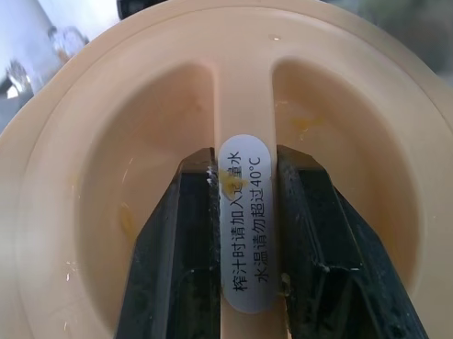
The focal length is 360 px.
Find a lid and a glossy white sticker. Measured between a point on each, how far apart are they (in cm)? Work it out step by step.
Lid: at (219, 175), depth: about 8.6 cm
Glossy white sticker: at (245, 225), depth: about 8.0 cm
Difference across the image: about 1.2 cm
Depth difference = 8.6 - 8.0 = 0.6 cm
Total distance = sqrt(difference across the image^2 + depth difference^2) = sqrt(1.2^2 + 0.6^2) = 1.3 cm
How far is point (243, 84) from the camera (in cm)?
10.0
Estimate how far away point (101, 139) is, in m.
0.104
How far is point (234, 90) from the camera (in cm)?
9.9
